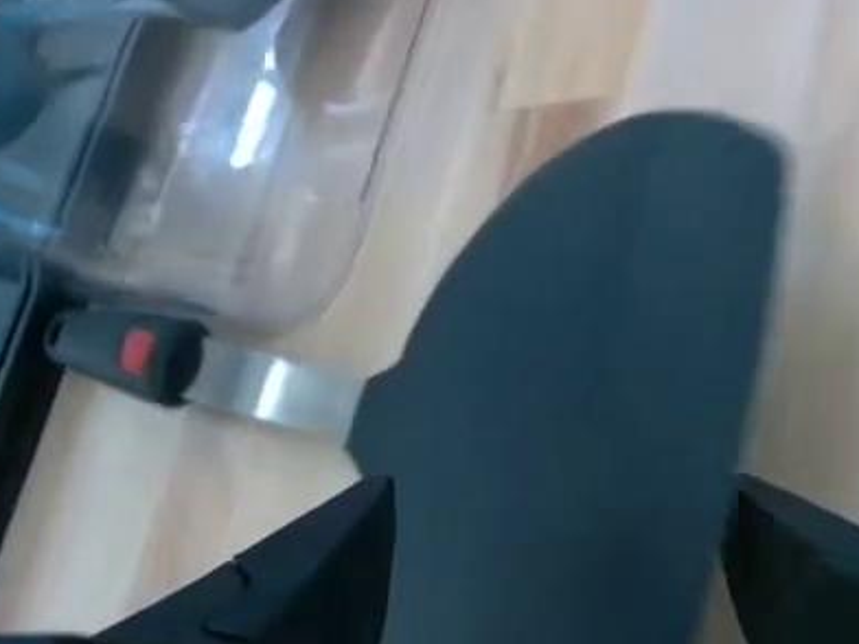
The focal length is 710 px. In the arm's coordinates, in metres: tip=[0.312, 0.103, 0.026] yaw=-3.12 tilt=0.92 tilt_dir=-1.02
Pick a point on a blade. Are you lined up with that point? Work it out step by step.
Blade: at (603, 312)
Spot straight below the gripper: (579, 513)
Error right in the picture ≈ 0.007 m
Error up in the picture ≈ 0.033 m
Picture right, in the arm's axes = (cos(yaw), sin(yaw)) = (cos(-3.12), sin(-3.12)) = (-1.000, -0.022)
Picture up, in the arm's axes = (-sin(yaw), cos(yaw)) = (0.022, -1.000)
Move = error right · picture right + error up · picture up = 0.007 · (-1.000, -0.022) + 0.033 · (0.022, -1.000) = (-0.006, -0.033) m
Target = tip + move = (0.312, 0.103) + (-0.006, -0.033) = (0.306, 0.070) m
Distance to move = √((-0.006)² + (-0.033)²) = 0.034 m
Lined up (within 0.02 m)? 0.034 ≥ 0.02, so no
